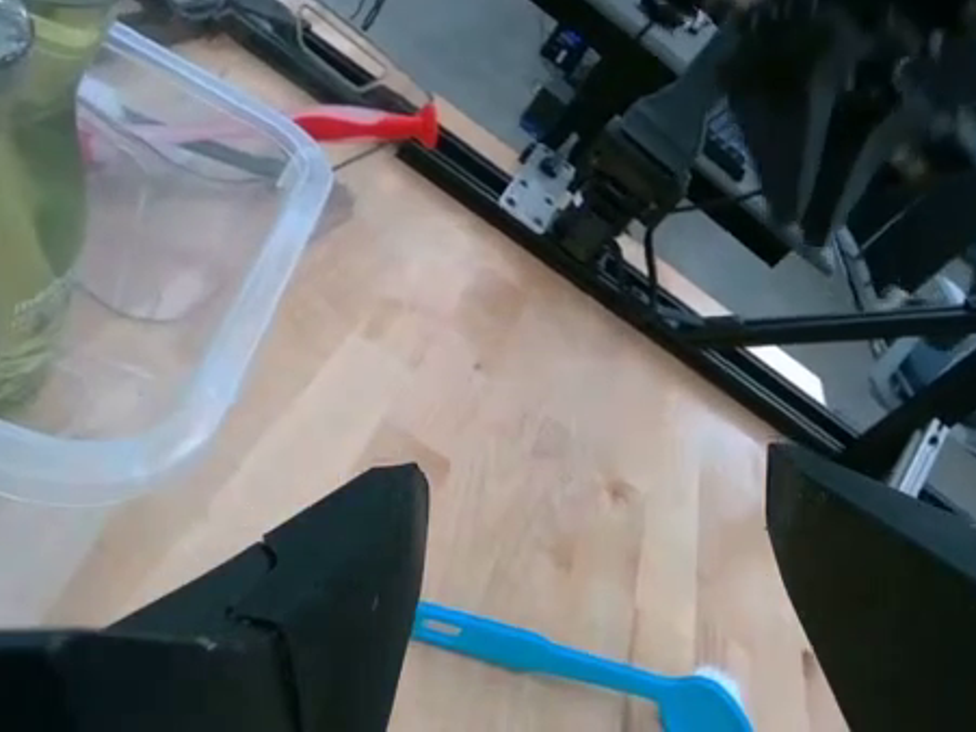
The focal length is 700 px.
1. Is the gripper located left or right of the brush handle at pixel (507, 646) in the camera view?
right
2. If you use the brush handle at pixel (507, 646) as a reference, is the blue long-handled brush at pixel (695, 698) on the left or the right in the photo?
right
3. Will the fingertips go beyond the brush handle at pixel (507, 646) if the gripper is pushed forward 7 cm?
no
